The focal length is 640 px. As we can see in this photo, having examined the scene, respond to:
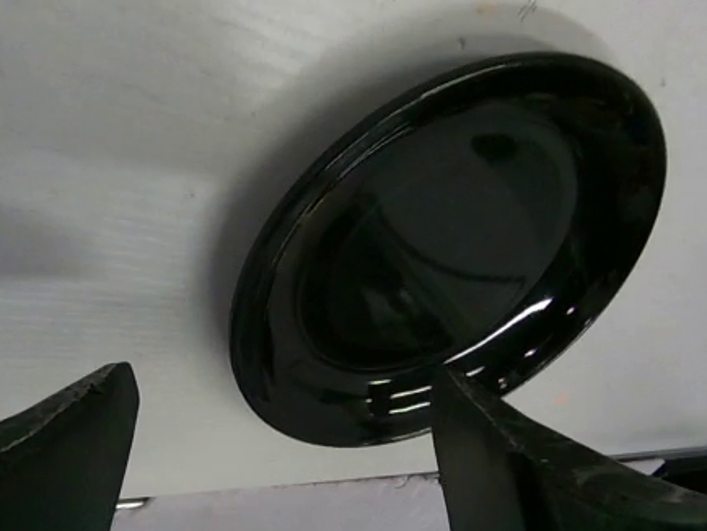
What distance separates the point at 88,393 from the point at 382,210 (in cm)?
10.1

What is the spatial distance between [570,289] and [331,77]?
0.425ft

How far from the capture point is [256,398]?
196 mm

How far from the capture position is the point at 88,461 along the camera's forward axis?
0.112 metres

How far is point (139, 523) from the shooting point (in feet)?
0.812

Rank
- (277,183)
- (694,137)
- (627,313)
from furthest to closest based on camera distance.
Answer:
(627,313)
(694,137)
(277,183)

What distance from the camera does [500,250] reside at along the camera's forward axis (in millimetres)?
224

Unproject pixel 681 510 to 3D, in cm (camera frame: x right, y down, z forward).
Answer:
(3.3, 2.5, 6.6)

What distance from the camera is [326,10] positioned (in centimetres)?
15.2

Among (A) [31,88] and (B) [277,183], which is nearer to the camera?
(A) [31,88]

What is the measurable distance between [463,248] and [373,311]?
0.036m

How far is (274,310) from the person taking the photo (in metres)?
0.181

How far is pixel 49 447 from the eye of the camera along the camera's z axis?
3.72 inches

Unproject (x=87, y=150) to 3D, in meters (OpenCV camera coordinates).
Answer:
(-0.062, -0.027, 0.147)

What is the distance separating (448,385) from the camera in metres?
0.129

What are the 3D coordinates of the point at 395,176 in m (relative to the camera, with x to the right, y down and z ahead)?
(0.011, -0.024, 0.180)

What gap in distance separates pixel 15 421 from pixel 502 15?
0.150 m

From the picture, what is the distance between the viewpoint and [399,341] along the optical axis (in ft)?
0.757

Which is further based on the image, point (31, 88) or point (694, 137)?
point (694, 137)

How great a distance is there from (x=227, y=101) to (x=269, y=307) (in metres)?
0.057

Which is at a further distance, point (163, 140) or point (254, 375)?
point (254, 375)

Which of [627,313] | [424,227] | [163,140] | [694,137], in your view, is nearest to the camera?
[163,140]

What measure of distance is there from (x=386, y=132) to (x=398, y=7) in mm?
30
